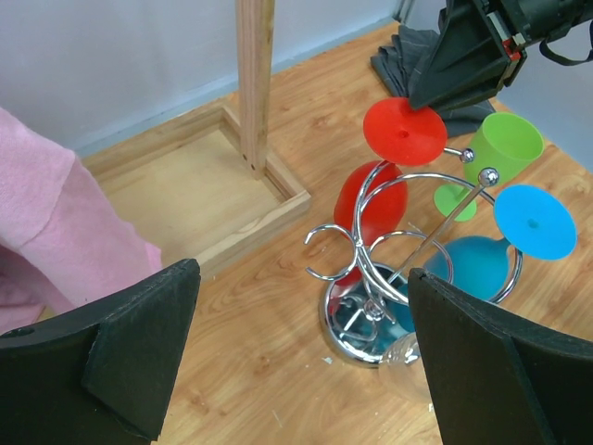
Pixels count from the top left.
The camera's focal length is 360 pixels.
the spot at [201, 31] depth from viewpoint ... 58.7 cm
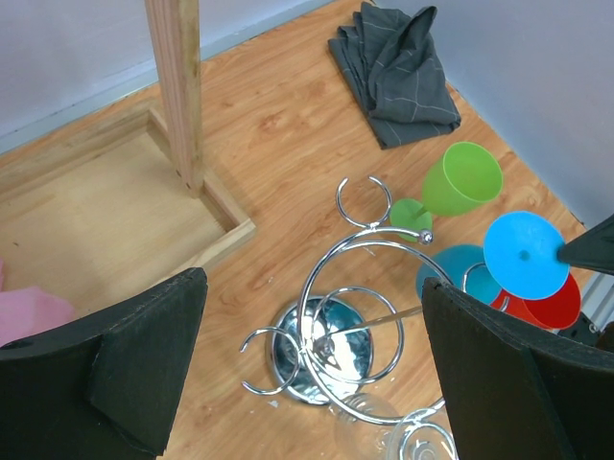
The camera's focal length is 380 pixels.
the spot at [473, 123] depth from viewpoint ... 71.4 cm
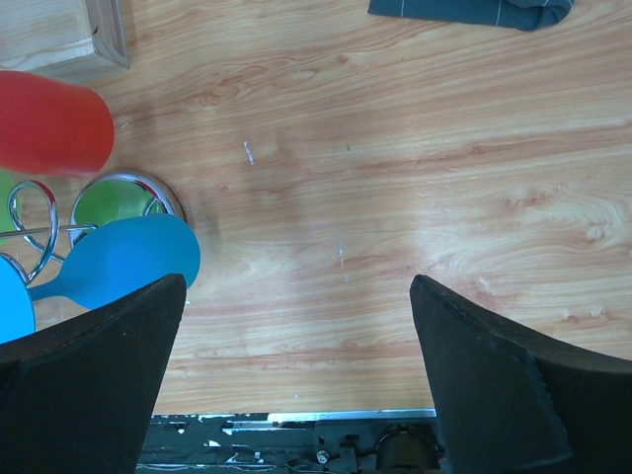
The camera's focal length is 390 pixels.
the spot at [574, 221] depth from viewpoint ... 35.6 cm
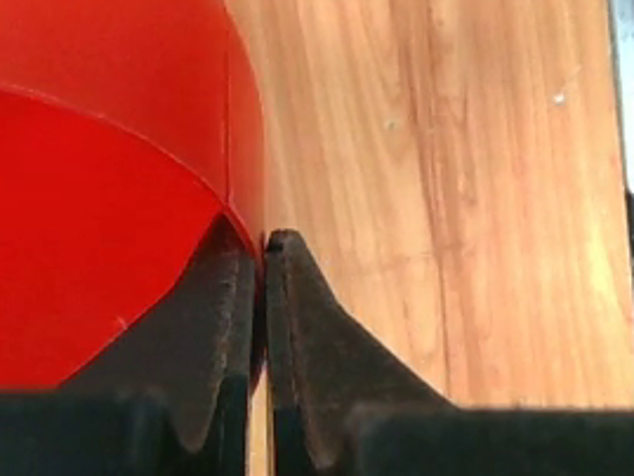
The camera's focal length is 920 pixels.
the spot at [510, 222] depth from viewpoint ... 33.4 cm
